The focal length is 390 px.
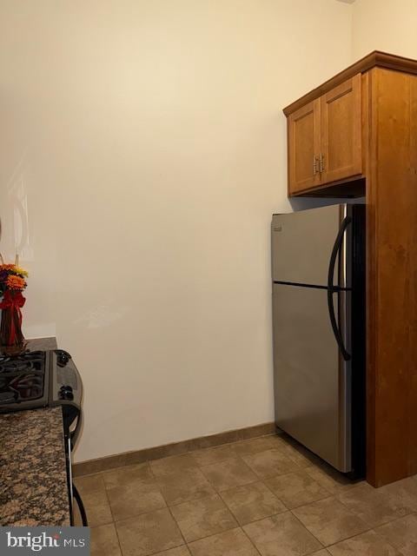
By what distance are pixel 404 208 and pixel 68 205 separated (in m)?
1.93

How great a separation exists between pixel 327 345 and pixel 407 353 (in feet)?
1.46

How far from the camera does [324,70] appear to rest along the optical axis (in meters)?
2.89

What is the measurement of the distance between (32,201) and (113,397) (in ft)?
4.24

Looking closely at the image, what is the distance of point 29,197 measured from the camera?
2.22 metres

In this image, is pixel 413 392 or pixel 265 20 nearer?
pixel 413 392

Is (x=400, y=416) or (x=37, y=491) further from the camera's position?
(x=400, y=416)

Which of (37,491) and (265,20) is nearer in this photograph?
(37,491)

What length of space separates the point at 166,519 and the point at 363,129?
230 centimetres

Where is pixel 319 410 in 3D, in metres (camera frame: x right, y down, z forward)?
(0.68, 0.81, 2.36)

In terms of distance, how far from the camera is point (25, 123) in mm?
2197

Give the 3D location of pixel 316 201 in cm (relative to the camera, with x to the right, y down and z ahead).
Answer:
(83, -59, 298)

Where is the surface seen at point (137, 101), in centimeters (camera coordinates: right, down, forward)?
(-44, -111, 242)

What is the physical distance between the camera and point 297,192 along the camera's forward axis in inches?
108

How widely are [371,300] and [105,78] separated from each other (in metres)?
2.03

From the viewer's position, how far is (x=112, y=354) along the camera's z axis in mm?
2447

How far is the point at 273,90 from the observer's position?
2746mm

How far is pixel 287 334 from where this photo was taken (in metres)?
2.64

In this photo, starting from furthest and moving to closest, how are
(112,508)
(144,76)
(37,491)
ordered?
(144,76) > (112,508) > (37,491)

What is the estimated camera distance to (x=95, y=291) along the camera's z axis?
239 cm

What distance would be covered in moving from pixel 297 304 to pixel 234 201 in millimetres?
830

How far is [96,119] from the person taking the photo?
91.9 inches

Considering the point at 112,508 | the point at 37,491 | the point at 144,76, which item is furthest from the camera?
the point at 144,76
